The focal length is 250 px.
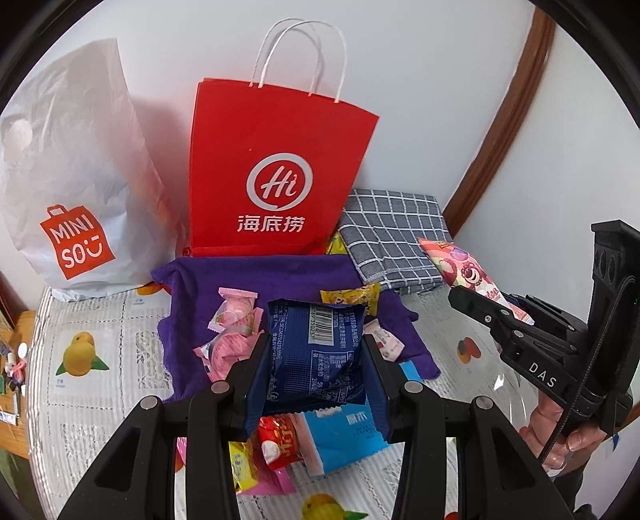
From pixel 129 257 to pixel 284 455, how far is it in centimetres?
28.0

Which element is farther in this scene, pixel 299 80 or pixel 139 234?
pixel 299 80

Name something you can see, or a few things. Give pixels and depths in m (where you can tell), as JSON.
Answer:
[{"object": "yellow packet", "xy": [352, 296], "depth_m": 0.343}, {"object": "light blue packet", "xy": [343, 436], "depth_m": 0.192}, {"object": "purple cloth", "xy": [279, 275], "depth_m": 0.377}, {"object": "dark blue snack packet", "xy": [315, 352], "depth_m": 0.109}, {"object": "red paper bag", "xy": [276, 171], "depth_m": 0.274}, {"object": "white Minisou plastic bag", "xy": [67, 180]}]

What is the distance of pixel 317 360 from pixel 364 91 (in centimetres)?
42.0

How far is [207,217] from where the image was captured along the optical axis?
288 millimetres

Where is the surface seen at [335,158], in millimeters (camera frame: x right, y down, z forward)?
(25, -153, 290)

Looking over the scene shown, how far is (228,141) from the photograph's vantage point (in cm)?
22.3

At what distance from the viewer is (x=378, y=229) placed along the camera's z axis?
1.529 feet

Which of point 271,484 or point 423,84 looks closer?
point 271,484

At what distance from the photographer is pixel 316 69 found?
0.270 m

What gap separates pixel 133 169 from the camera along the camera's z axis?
189mm

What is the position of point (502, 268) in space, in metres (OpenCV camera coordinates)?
(0.532, -0.026, 0.550)

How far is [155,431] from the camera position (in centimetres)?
5.1

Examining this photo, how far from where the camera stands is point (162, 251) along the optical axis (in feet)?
0.947

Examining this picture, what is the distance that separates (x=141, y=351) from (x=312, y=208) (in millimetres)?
297

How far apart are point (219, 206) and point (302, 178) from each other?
0.109 m

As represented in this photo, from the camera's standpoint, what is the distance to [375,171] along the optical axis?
0.473 metres

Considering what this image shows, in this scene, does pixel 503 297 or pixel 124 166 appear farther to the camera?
pixel 124 166
